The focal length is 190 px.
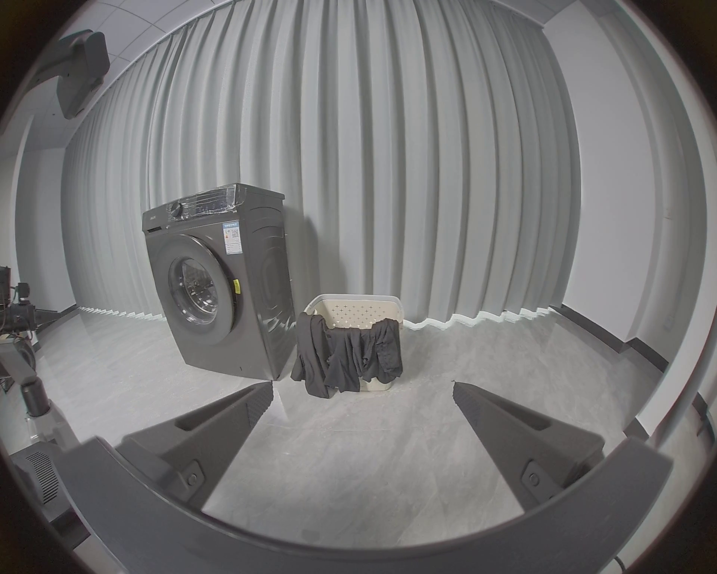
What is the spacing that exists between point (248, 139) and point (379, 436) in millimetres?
1607

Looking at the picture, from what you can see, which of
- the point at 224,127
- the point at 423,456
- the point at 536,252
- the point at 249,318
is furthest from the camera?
the point at 536,252

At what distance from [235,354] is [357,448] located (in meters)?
0.637

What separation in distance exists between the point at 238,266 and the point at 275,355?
44.1cm

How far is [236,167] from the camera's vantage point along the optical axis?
3.232 ft

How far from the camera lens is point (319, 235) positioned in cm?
108.5

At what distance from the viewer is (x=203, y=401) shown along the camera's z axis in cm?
64.9

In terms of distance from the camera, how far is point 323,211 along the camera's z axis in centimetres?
105.7

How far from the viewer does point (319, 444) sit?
546 millimetres

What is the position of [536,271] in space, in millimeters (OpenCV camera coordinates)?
(1382, -118, 1188)

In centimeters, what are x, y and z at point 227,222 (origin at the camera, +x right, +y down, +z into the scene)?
(-44.9, -21.9, 56.8)

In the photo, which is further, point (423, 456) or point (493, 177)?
point (493, 177)

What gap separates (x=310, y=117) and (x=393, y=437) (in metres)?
1.584

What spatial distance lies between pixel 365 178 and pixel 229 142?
897 millimetres

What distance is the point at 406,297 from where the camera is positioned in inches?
50.06

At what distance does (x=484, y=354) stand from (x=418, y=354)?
388 millimetres

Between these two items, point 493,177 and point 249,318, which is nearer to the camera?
point 249,318

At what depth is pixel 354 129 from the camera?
90.5 cm

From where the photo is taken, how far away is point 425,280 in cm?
120.0

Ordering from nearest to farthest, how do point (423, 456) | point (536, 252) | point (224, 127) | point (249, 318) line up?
1. point (423, 456)
2. point (249, 318)
3. point (224, 127)
4. point (536, 252)

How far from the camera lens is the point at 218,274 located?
1.940ft

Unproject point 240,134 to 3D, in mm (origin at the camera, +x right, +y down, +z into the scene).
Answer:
(-762, -974, 924)

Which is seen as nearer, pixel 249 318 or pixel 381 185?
pixel 249 318
